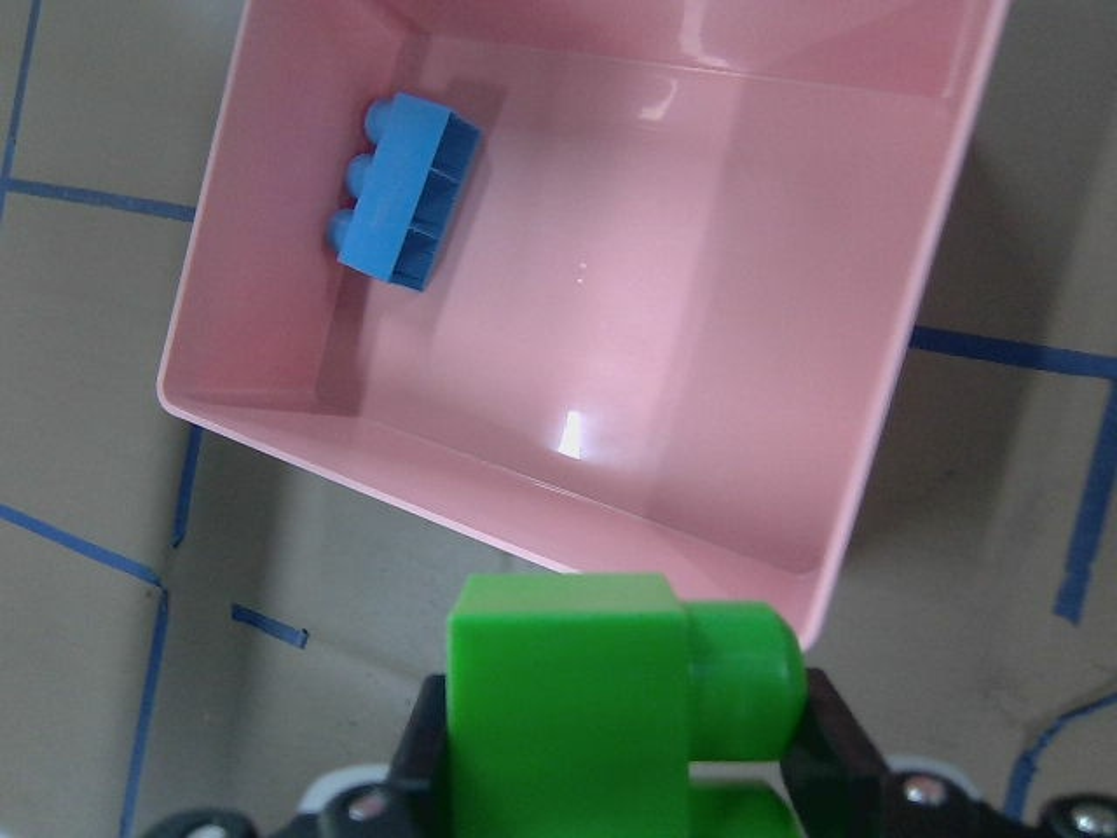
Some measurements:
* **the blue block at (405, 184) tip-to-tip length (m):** 0.094
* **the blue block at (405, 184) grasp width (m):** 0.060
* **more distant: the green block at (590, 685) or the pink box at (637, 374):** pink box
